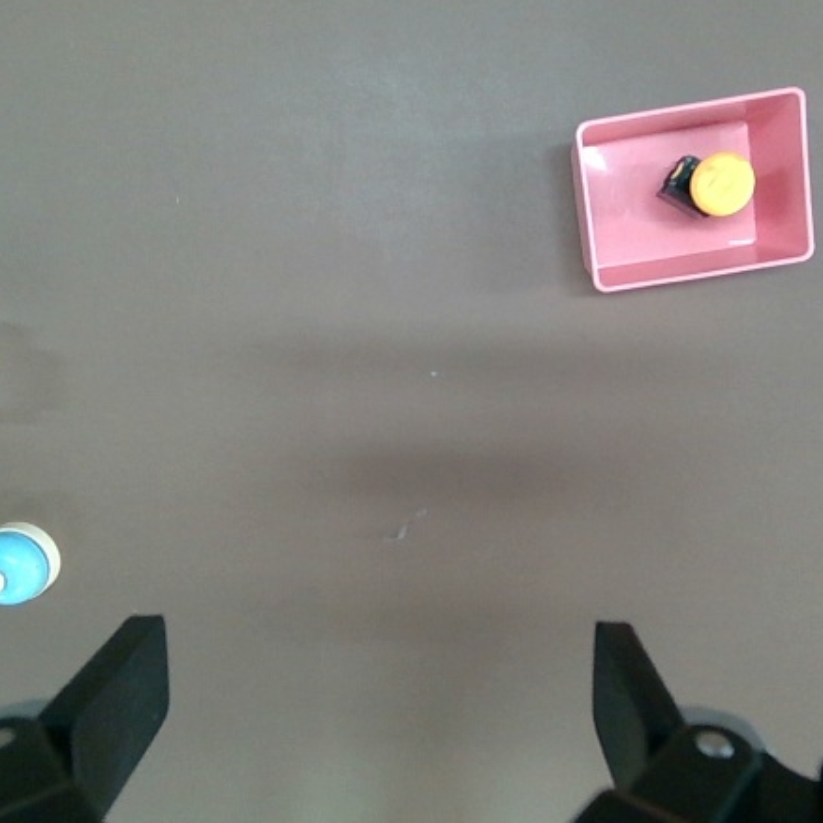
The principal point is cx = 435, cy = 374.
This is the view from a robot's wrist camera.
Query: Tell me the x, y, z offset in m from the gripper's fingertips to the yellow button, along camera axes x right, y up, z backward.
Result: (0.188, 0.178, -0.287)
